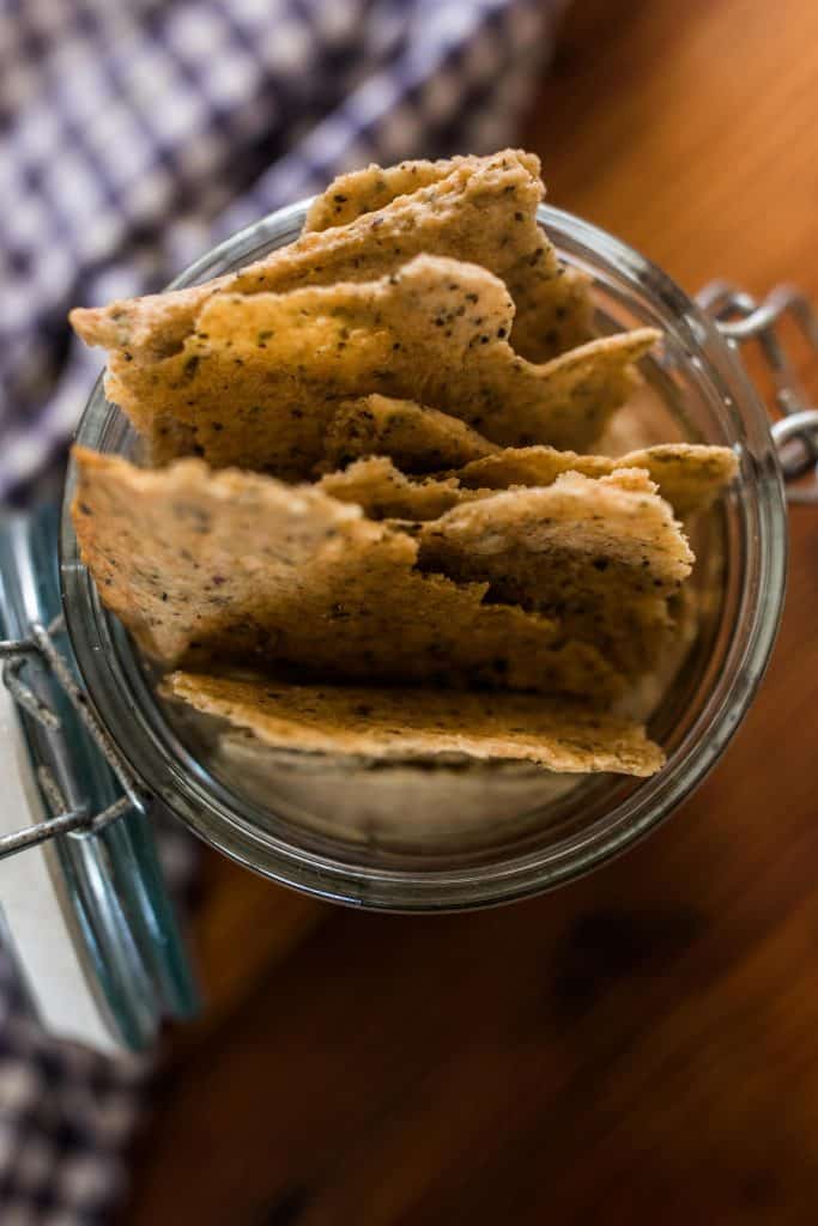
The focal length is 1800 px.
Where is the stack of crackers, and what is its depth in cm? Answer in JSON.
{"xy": [395, 484], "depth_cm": 23.7}
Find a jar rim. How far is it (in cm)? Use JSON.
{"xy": [531, 867], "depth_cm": 26.9}
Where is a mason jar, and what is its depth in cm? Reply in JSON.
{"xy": [453, 797], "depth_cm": 28.6}
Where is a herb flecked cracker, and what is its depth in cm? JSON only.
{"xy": [359, 352], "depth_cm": 24.3}
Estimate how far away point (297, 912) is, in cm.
34.5
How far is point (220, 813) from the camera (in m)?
0.273
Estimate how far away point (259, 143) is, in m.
0.359
